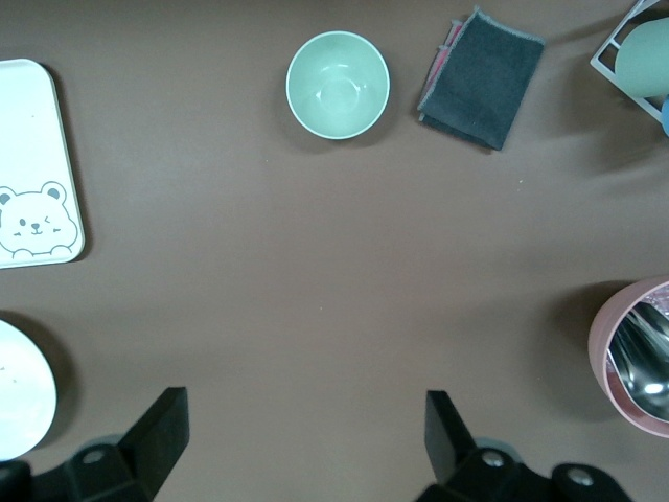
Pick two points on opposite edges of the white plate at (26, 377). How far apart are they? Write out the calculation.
Actual size ≈ 16.2 cm
Opposite edges: (28, 339), (28, 451)
Size in the image = 451 − 339 = 112 px
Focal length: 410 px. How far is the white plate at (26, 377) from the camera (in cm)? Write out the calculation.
Distance = focal length × actual size ÷ size in the image = 410 × 16.2 ÷ 112 = 59.3 cm
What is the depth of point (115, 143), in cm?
54.2
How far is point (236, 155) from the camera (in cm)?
53.9
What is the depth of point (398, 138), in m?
0.53
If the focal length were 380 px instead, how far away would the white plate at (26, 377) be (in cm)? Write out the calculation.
Distance = focal length × actual size ÷ size in the image = 380 × 16.2 ÷ 112 = 55.0 cm
